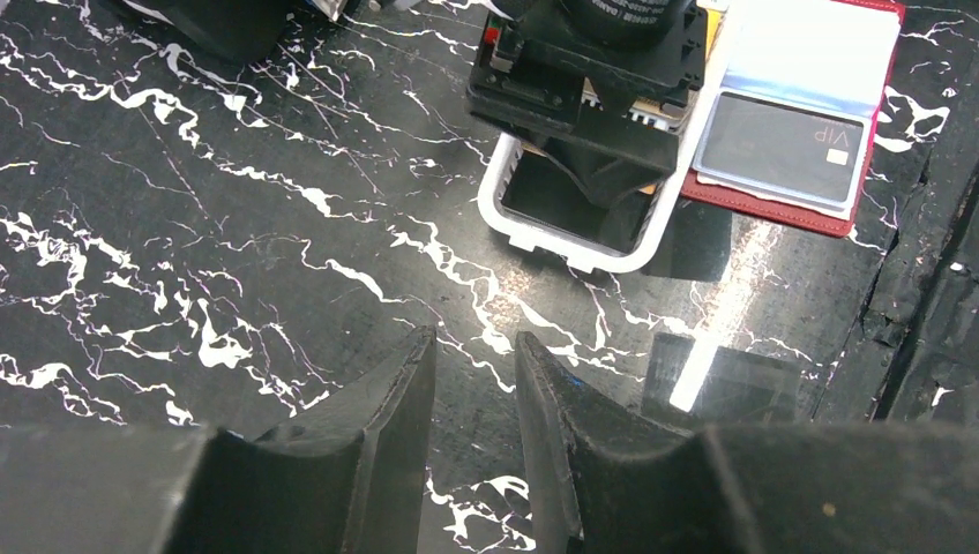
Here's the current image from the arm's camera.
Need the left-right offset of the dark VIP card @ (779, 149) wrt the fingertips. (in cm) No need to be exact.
right 19
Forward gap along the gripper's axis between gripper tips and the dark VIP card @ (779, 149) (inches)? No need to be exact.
7
